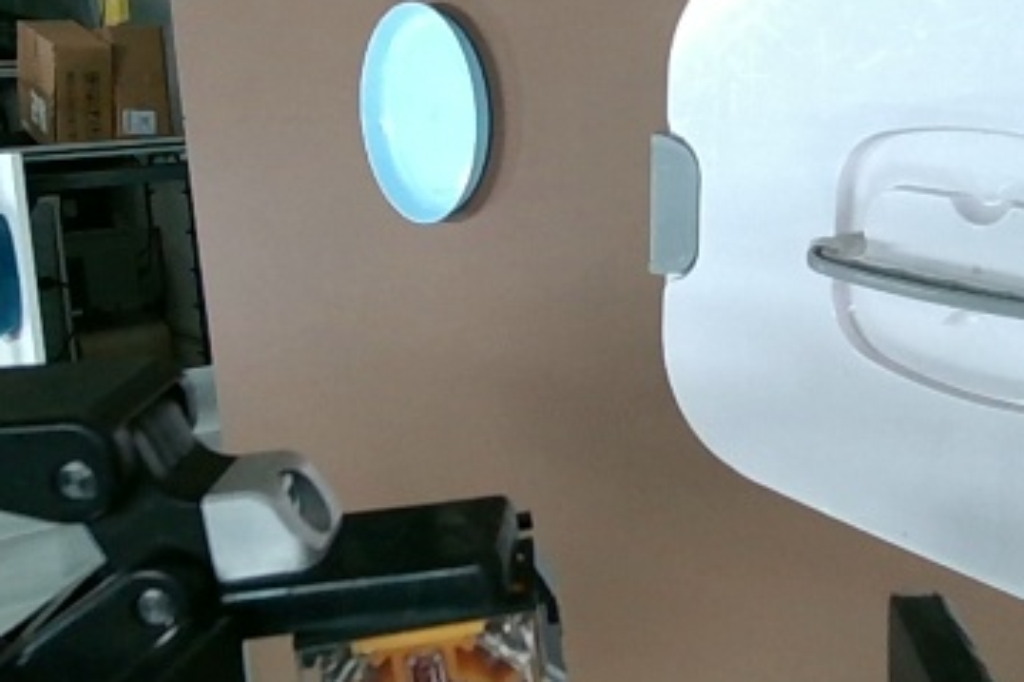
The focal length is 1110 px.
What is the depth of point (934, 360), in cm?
42.0
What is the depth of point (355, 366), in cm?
112.2
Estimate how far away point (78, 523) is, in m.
0.105
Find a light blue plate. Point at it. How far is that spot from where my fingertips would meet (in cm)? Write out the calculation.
Where the fingertips would meet: at (564, 617), depth ≈ 16.4 cm
Light blue plate: at (423, 98), depth ≈ 94.7 cm
Forward = object depth − fingertip depth = 94.7 − 16.4 = 78.3 cm
Right of the fingertips ≈ -17.2 cm
Down from the fingertips ≈ -16.0 cm
Total distance = √(forward² + right² + down²) = √(78.3² + (-17.2)² + (-16.0)²) = 81.7 cm
